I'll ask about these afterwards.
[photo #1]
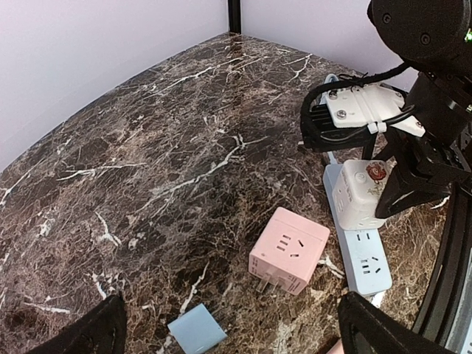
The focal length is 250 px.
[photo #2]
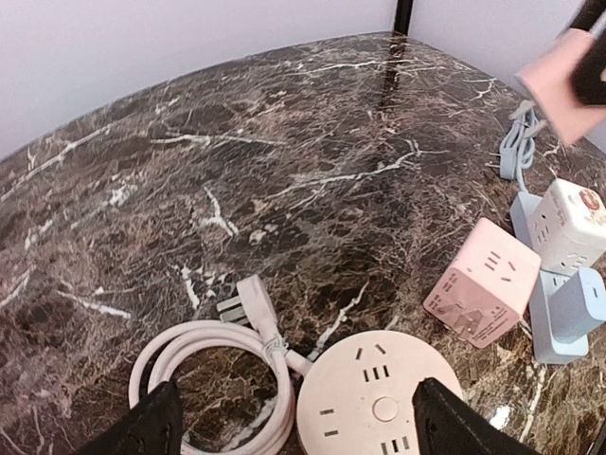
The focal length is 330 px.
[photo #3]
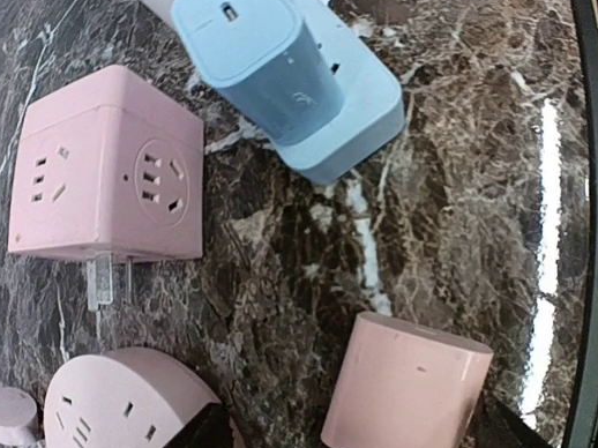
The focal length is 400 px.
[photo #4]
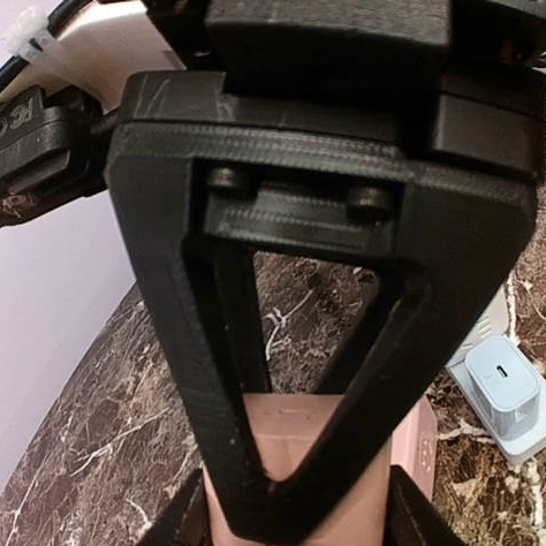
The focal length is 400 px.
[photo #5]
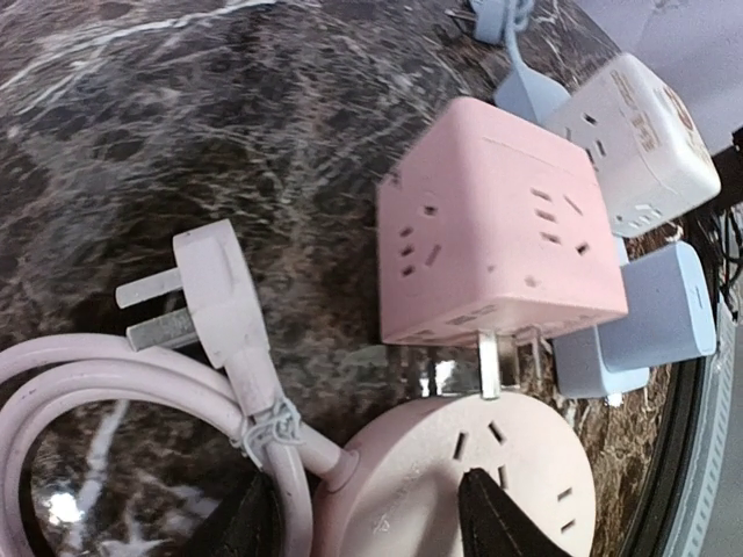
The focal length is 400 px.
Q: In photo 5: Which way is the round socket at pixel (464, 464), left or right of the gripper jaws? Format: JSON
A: {"answer": "right"}
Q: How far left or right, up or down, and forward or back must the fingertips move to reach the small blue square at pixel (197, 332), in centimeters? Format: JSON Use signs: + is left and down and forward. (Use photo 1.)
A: {"left_cm": 3.3, "down_cm": 12.6, "forward_cm": 6.5}
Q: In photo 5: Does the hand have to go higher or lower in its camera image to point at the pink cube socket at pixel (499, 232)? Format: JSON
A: {"answer": "up"}
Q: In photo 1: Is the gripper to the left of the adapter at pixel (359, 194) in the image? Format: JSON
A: {"answer": true}
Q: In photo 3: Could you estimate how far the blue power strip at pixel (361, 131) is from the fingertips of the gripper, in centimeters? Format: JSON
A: {"answer_cm": 8.3}
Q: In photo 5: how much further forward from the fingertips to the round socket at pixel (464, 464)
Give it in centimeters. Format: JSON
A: {"answer_cm": 0.6}
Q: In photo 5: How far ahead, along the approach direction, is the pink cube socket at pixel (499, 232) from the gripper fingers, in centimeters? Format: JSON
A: {"answer_cm": 2.1}
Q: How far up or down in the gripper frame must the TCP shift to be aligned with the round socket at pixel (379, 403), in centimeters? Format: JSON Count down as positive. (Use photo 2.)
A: {"down_cm": 6.8}
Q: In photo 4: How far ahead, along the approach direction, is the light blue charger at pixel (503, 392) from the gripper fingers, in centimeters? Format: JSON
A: {"answer_cm": 6.7}
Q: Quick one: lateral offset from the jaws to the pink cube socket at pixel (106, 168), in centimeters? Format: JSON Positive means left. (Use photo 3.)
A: {"left_cm": 7.4}
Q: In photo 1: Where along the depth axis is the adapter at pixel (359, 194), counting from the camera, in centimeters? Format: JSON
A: {"answer_cm": 21.9}
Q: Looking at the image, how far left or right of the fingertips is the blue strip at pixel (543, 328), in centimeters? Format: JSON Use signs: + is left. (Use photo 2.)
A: {"left_cm": -19.0}
